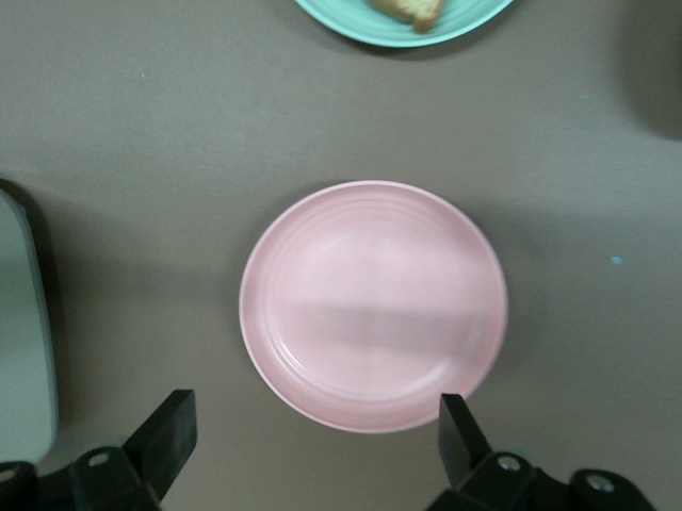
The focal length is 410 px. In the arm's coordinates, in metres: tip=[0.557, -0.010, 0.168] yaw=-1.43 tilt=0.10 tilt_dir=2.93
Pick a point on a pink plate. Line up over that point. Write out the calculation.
Pink plate: pixel (373, 297)
Spot straight below the gripper: (338, 300)
Gap right in the picture ≈ 0.028 m
Gap up in the picture ≈ 0.002 m
Picture right, in the arm's axes = (cos(yaw), sin(yaw)) = (cos(-1.43), sin(-1.43)) = (0.140, -0.990)
Picture up, in the arm's axes = (-sin(yaw), cos(yaw)) = (0.990, 0.140)
Move = gap right * picture right + gap up * picture up = 0.028 * (0.140, -0.990) + 0.002 * (0.990, 0.140) = (0.006, -0.027) m
Goal = tip + move = (0.557, -0.010) + (0.006, -0.027) = (0.563, -0.037) m
Length of the move = sqrt(0.006^2 + (-0.027)^2) = 0.028 m
Already lined up (within 0.02 m)? 0.028 >= 0.02, so no
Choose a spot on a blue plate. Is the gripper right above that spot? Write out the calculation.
Blue plate: pixel (354, 18)
Spot straight below the gripper: (338, 300)
Gap right in the picture ≈ 0.015 m
Gap up in the picture ≈ 0.202 m
Picture right, in the arm's axes = (cos(yaw), sin(yaw)) = (cos(-1.43), sin(-1.43)) = (0.140, -0.990)
Picture up, in the arm's axes = (-sin(yaw), cos(yaw)) = (0.990, 0.140)
Move = gap right * picture right + gap up * picture up = 0.015 * (0.140, -0.990) + 0.202 * (0.990, 0.140) = (0.202, 0.013) m
Goal = tip + move = (0.557, -0.010) + (0.202, 0.013) = (0.759, 0.003) m
Length of the move = sqrt(0.202^2 + 0.013^2) = 0.202 m
Lined up (within 0.02 m)? 0.202 >= 0.02, so no
